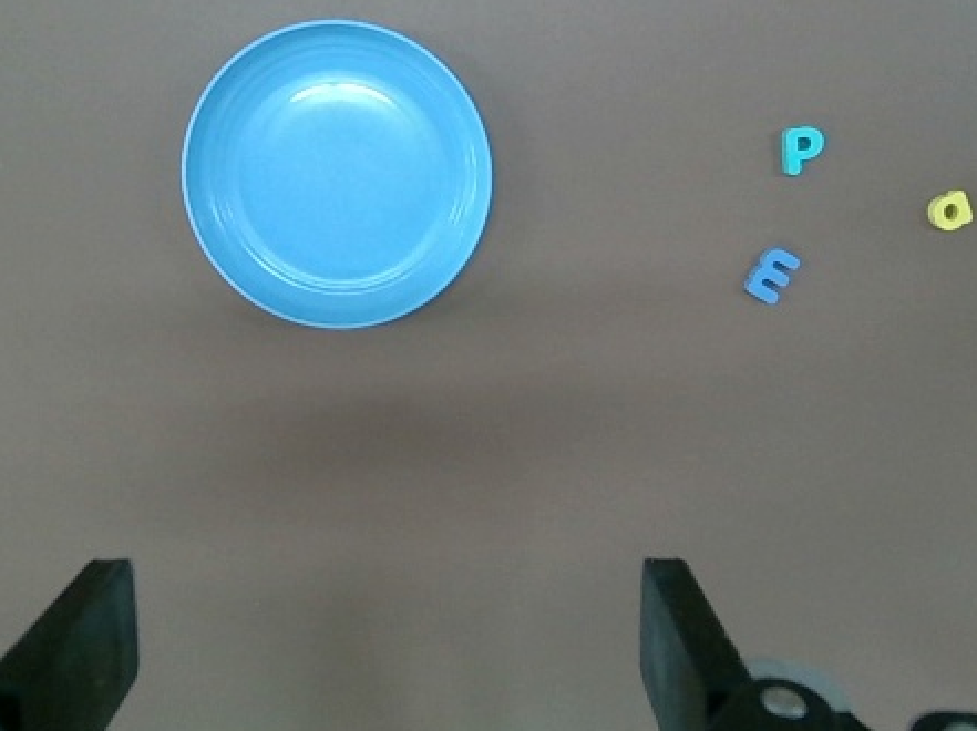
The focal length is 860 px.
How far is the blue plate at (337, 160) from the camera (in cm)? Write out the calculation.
Real size ≈ 19.7 cm
Edges: (182, 173), (490, 173)
Size in pixels = 490 - 182 = 308 px
Distance from the camera = focal length * real size / size in pixels = 860 * 19.7 / 308 = 55.0 cm
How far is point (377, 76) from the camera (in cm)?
55.6
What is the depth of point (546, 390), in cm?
60.5
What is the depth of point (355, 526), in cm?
61.8
